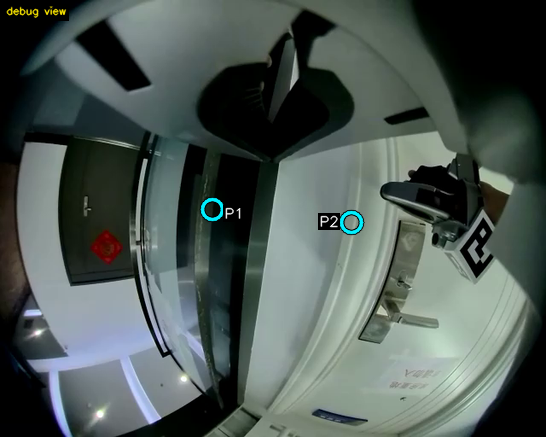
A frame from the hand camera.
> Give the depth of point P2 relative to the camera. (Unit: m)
Approximately 0.23 m.
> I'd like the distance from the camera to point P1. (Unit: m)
Maybe 0.24 m.
